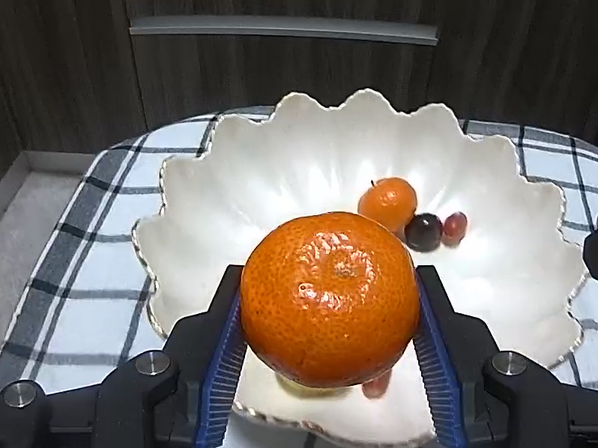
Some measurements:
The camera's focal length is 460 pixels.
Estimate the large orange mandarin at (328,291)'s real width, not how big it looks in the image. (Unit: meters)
approximately 0.041 meters
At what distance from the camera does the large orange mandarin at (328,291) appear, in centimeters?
approximately 9.6 centimeters
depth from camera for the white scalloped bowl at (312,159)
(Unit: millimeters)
approximately 377 millimeters
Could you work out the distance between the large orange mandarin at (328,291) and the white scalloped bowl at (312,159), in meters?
approximately 0.283 meters
